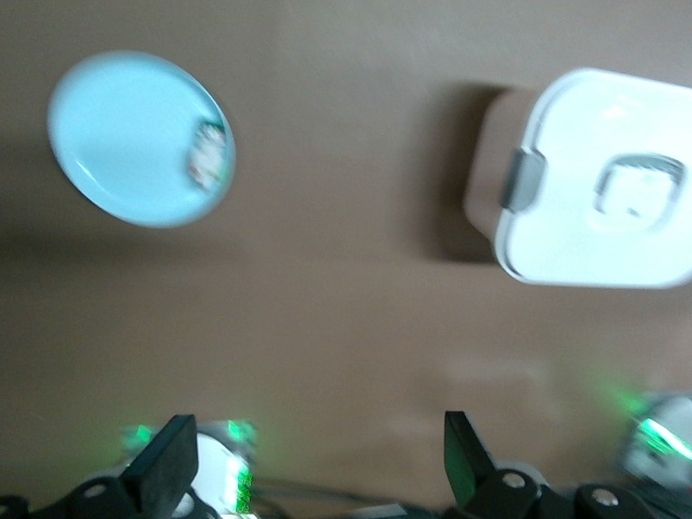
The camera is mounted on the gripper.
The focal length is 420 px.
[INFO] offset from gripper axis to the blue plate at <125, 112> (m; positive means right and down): [-0.241, -0.204]
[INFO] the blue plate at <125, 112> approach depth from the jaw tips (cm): 32.0
